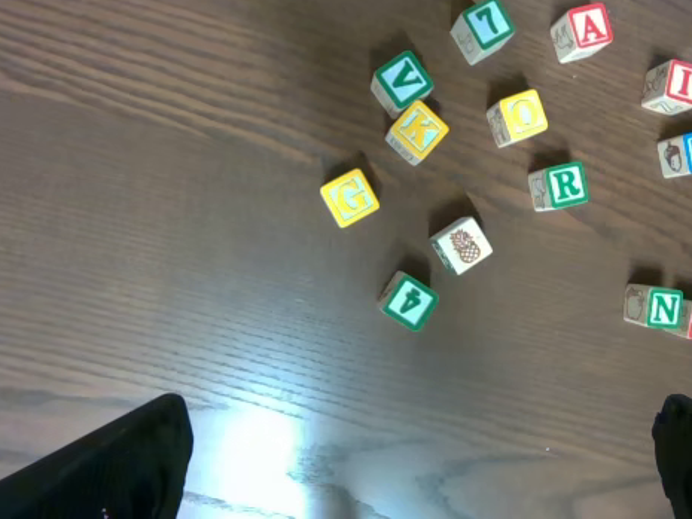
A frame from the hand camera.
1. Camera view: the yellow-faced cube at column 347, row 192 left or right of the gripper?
Confirmed: left.
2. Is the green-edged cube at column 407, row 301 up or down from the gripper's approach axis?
To aim directly at the green-edged cube at column 407, row 301, the end effector must shift, in its own frame, down.
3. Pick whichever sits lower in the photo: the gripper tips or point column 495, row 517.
Point column 495, row 517 is lower in the photo.
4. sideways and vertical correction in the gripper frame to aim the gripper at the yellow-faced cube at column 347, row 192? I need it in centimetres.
Move the gripper 4.6 centimetres left and 3.2 centimetres down.
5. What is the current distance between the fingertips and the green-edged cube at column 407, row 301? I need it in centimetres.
The gap is 23.2 centimetres.
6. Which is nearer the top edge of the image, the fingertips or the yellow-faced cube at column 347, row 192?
The yellow-faced cube at column 347, row 192 is closer to the top edge than the fingertips.
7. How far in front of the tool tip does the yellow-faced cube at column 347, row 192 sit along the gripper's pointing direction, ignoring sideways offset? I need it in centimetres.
Around 23.1 centimetres to go.
